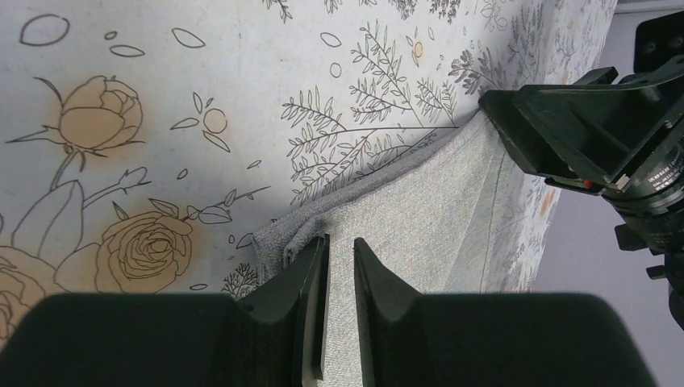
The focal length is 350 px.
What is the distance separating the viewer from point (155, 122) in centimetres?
9.3

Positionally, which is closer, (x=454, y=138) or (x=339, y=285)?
(x=339, y=285)

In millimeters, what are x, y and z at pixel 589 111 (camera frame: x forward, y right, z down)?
(220, 157, -55)

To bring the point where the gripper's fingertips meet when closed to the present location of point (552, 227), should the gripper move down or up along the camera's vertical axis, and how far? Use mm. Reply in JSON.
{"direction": "down", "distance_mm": 42}

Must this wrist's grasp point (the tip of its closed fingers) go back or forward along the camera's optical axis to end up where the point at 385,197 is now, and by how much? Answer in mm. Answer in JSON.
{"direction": "forward", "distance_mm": 30}

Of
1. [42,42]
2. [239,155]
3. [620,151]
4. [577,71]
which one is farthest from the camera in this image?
[577,71]

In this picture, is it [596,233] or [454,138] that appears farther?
[596,233]

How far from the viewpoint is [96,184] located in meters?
0.086

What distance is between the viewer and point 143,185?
94mm

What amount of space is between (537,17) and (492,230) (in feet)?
0.655

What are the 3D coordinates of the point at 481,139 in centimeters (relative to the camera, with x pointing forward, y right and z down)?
(26.0, 10.3, -4.3)

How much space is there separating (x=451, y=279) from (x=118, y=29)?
27.0 centimetres

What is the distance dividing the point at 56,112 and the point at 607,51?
0.804 meters

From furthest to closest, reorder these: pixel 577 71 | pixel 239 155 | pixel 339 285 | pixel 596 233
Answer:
pixel 596 233 → pixel 577 71 → pixel 339 285 → pixel 239 155

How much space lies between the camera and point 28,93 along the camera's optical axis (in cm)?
7.3

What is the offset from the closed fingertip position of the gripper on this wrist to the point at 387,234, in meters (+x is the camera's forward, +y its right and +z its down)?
(0.042, 0.026, 0.002)

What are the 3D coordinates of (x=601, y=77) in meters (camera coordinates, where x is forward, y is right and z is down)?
(0.264, 0.198, -0.092)

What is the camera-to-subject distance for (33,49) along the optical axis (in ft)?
0.236

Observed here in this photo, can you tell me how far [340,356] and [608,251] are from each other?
2.154 feet

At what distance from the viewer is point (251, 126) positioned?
0.115 m

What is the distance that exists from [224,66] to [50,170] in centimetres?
5.2

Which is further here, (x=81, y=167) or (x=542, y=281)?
(x=542, y=281)

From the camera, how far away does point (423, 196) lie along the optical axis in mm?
210

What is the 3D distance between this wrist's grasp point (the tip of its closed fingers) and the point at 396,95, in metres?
0.078

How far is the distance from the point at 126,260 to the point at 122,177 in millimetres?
24

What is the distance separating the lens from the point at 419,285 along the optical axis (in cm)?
23.7

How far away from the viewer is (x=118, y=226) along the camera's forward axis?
0.303 ft
